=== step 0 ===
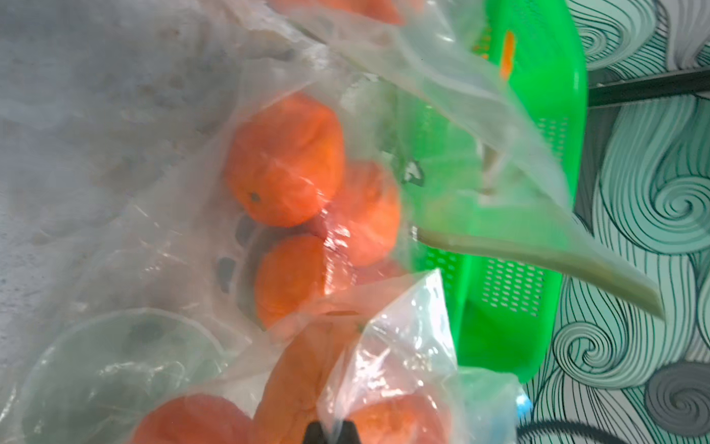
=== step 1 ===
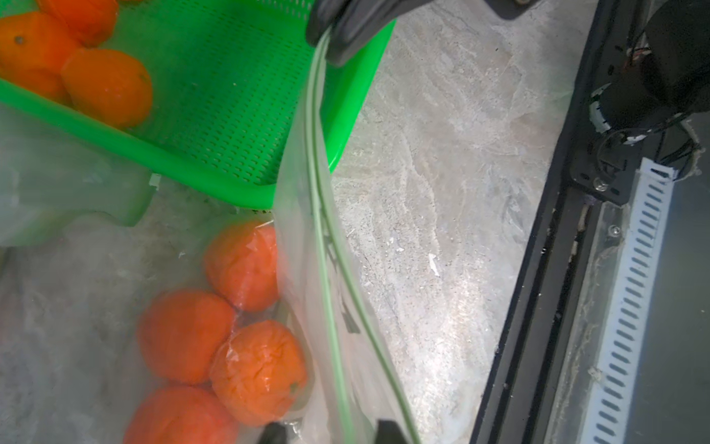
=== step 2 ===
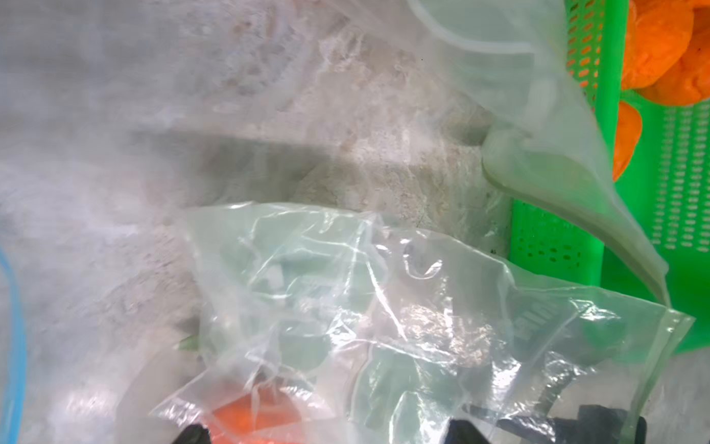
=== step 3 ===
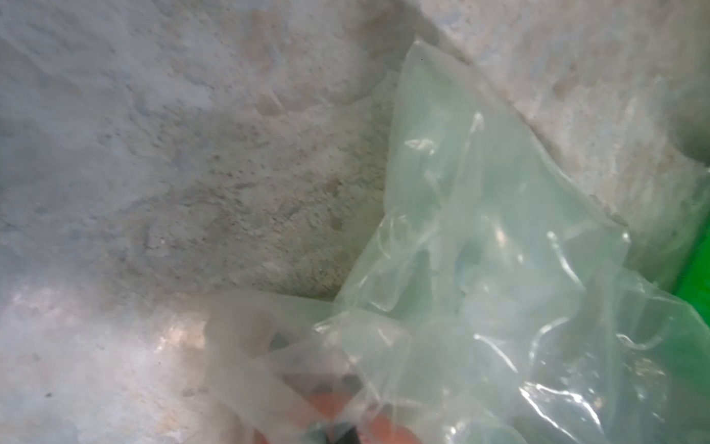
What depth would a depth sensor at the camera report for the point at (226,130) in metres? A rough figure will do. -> ~0.11 m
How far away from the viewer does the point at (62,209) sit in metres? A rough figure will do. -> ~0.09 m
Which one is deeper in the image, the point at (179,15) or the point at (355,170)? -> The point at (355,170)
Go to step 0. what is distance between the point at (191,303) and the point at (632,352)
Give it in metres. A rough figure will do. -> ~0.80 m
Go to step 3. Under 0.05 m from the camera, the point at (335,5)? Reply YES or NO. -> NO
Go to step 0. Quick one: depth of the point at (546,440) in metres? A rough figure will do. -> ~0.74 m
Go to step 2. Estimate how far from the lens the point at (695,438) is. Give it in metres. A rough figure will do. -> ~0.53 m
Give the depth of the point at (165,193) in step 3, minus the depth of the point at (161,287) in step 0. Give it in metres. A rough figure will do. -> -0.09 m
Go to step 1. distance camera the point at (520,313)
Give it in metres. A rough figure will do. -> ~0.35 m
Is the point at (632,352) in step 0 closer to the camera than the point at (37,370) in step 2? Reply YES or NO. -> NO
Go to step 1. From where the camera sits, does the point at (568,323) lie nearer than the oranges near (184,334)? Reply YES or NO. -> NO
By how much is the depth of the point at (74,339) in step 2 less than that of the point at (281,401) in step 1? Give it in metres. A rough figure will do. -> 0.06 m
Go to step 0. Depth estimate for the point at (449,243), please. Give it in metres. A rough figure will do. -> ~0.24 m
